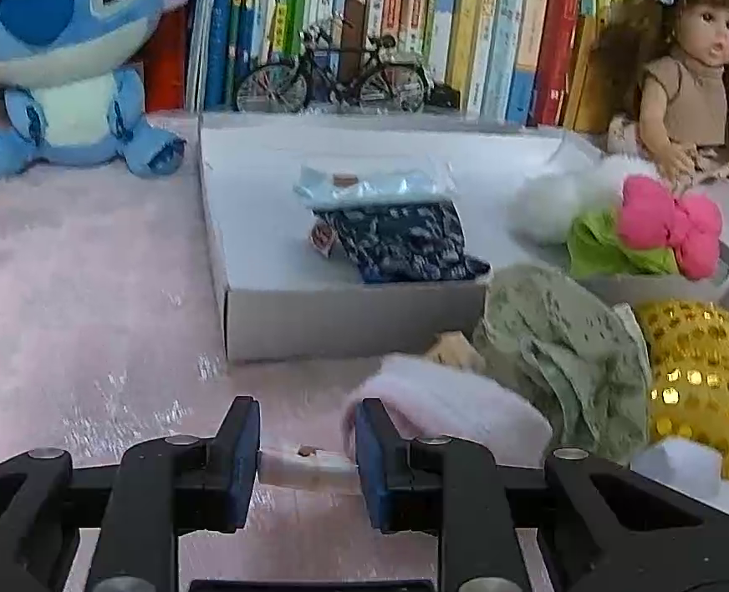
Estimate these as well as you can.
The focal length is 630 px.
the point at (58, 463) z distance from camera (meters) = 0.088
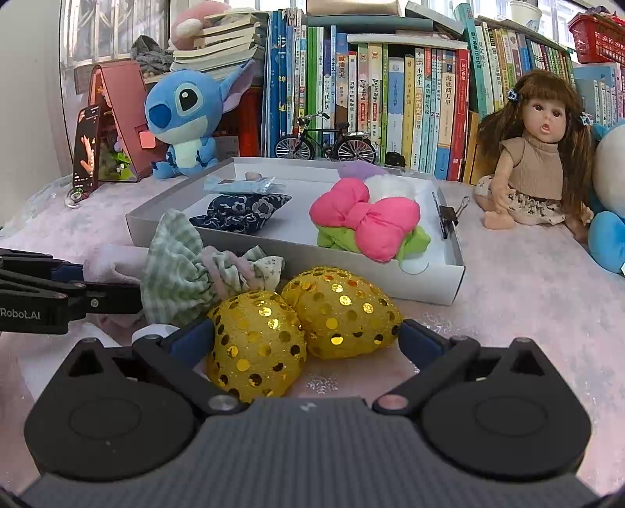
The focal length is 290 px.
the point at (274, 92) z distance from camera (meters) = 0.462
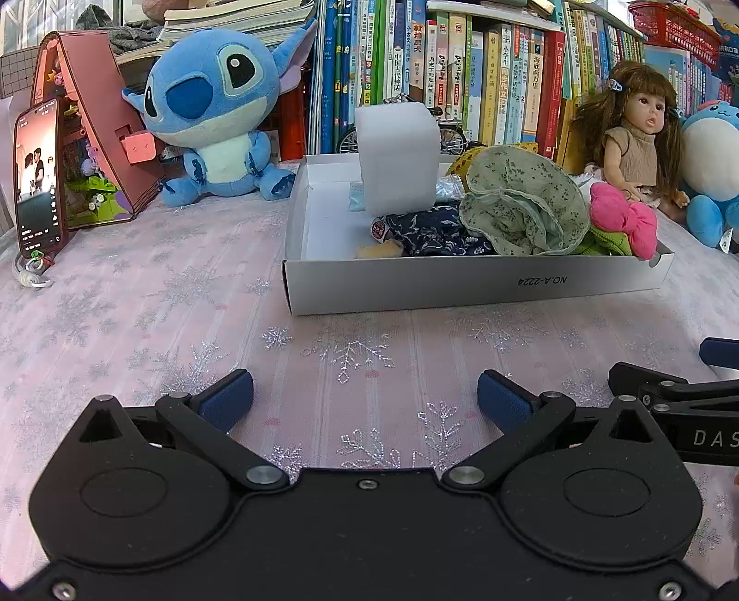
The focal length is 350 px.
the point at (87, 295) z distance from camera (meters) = 0.197
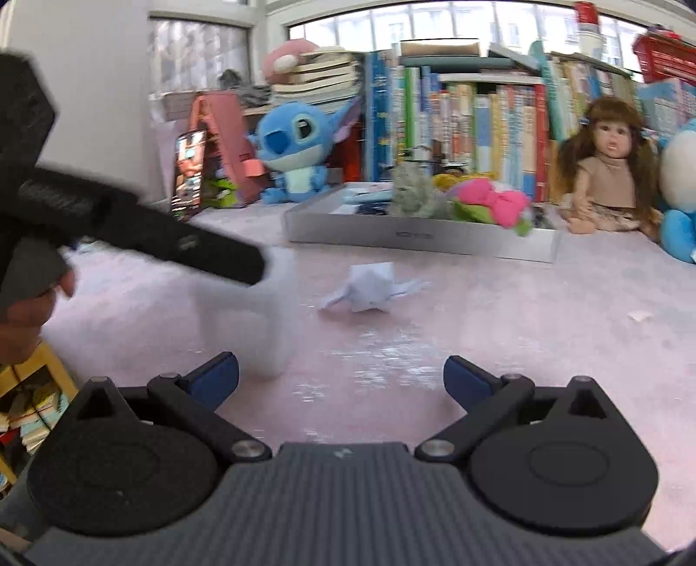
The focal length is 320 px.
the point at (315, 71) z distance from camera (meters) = 0.588
